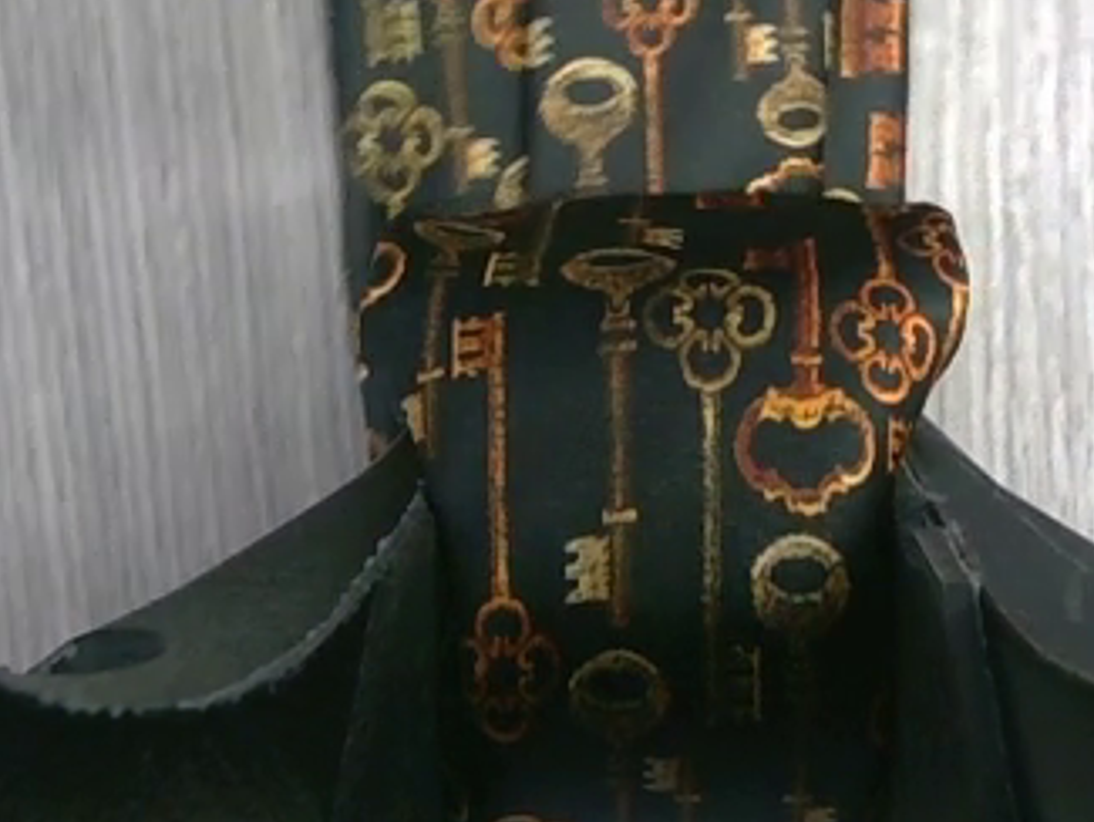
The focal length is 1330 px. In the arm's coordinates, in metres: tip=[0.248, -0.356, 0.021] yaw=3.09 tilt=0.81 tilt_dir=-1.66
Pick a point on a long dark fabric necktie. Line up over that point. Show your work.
Long dark fabric necktie: at (661, 587)
Spot straight below the gripper: (683, 401)
Gap right in the picture ≈ -0.003 m
Gap up in the picture ≈ -0.005 m
Picture right, in the arm's axes = (cos(yaw), sin(yaw)) = (cos(3.09), sin(3.09)) = (-0.999, 0.052)
Picture up, in the arm's axes = (-sin(yaw), cos(yaw)) = (-0.052, -0.999)
Move = gap right × picture right + gap up × picture up = -0.003 × (-0.999, 0.052) + (-0.005) × (-0.052, -0.999) = (0.003, 0.005) m
Goal = tip + move = (0.248, -0.356) + (0.003, 0.005) = (0.251, -0.351) m
Length of the move = √(0.003² + 0.005²) = 0.006 m
Lined up before the move (within 0.02 m)? 0.006 < 0.02, so yes
